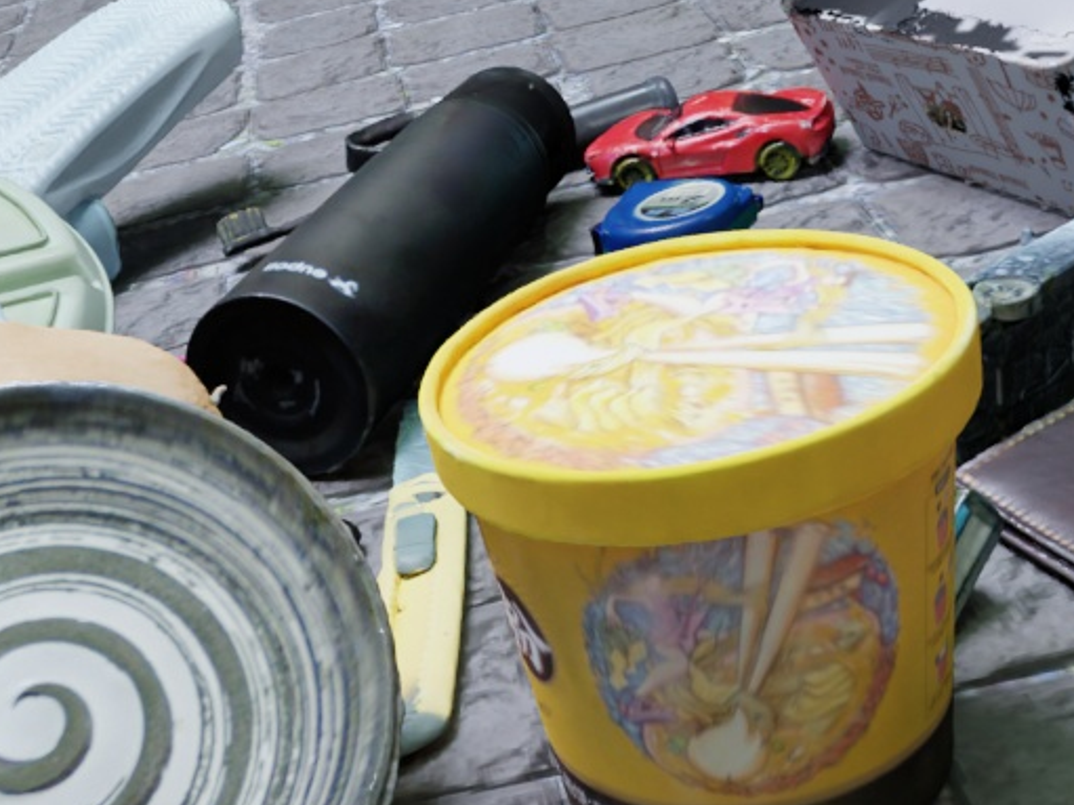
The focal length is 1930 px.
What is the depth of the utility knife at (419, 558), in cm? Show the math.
Opposite edges: (421, 419), (401, 751)
Physical size across the line of sight ≈ 10.0 cm
Size in pixels = sqrt((421 - 401)^2 + (751 - 419)^2) = 333 px
Depth = focal length * physical size / size in pixels = 1930 * 10.0 / 333 = 58.0 cm
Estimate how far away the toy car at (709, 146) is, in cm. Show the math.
Opposite edges: (587, 146), (834, 130)
Physical size across the line of sight ≈ 10.4 cm
Size in pixels = sqrt((834 - 587)^2 + (146 - 130)^2) = 248 px
Depth = focal length * physical size / size in pixels = 1930 * 10.4 / 248 = 80.9 cm
